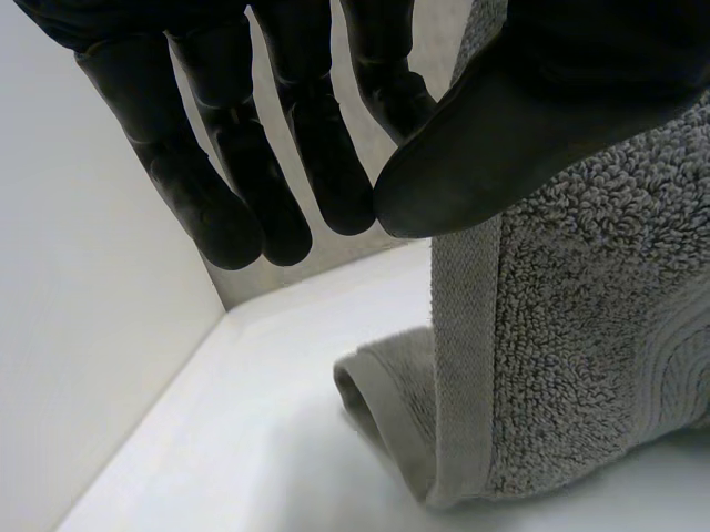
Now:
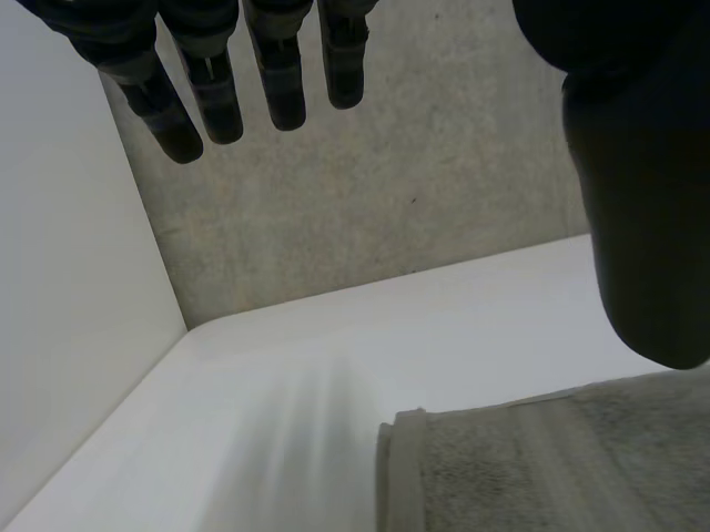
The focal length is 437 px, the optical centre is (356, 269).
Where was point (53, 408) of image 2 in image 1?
[59, 432]
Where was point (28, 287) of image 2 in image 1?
[34, 335]
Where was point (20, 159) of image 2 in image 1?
[23, 230]
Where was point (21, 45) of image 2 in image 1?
[18, 136]
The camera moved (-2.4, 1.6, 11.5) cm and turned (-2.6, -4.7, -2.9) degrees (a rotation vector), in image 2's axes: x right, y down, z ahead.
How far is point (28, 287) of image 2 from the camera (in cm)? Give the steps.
In image 1: (34, 335)
Lens distortion: small
With the camera's turn undone = (34, 335) rotated by (2.6, 4.7, 2.9) degrees = (85, 297)
Disparity in x = 85 − 28 = 57 px
Pixels from centre = 85 − 356 = -271 px
Depth = (focal length × move right − pixels from centre × move ahead) ÷ disparity = (437 × (-2.4) − (-271) × 11.5) ÷ 57 = (-1048.8 − (-3116.5)) ÷ 57 = 2067.7 ÷ 57 = 36.3 cm
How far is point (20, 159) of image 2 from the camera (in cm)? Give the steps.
In image 1: (23, 230)
Lens distortion: small
With the camera's turn undone = (23, 230) rotated by (2.6, 4.7, 2.9) degrees = (77, 198)
Disparity in x = 77 − 20 = 57 px
Pixels from centre = 77 − 356 = -279 px
Depth = (focal length × move right − pixels from centre × move ahead) ÷ disparity = (437 × (-2.4) − (-279) × 11.5) ÷ 57 = (-1048.8 − (-3208.5)) ÷ 57 = 2159.7 ÷ 57 = 37.9 cm
